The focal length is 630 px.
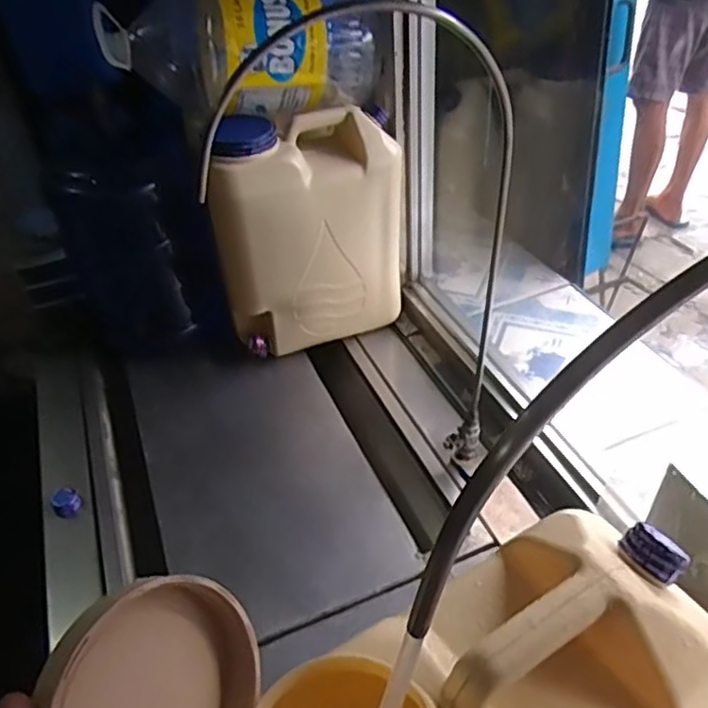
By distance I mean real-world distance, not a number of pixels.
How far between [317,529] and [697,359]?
4.781 feet

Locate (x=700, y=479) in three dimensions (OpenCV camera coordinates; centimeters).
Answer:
(51.4, 18.5, 93.6)

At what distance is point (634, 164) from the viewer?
228.4 centimetres

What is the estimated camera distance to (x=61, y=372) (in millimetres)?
1297

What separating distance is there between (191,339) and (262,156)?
490mm

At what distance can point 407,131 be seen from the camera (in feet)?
3.792

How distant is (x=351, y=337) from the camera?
1308 mm

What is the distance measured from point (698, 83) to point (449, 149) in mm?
1534

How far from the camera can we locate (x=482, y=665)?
1.191 feet

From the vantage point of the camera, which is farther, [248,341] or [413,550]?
[248,341]

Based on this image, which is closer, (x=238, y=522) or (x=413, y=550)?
(x=413, y=550)

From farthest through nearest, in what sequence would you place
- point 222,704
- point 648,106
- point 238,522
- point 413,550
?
point 648,106, point 238,522, point 413,550, point 222,704

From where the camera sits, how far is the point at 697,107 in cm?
229.1

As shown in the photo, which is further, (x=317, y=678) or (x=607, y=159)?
(x=607, y=159)

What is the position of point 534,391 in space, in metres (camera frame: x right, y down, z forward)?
(0.327, 0.068, 1.144)

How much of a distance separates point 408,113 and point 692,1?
142.7 centimetres

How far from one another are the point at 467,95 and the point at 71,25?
2.371 ft

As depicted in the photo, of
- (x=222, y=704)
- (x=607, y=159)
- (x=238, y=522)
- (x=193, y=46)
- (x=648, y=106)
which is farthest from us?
(x=648, y=106)

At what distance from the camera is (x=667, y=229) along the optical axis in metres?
2.451

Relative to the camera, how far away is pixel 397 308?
4.303 ft

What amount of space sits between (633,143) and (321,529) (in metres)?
1.918

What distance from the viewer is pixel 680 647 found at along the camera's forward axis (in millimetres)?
379

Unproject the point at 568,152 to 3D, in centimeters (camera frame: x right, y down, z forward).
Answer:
(44.3, -41.5, 131.1)
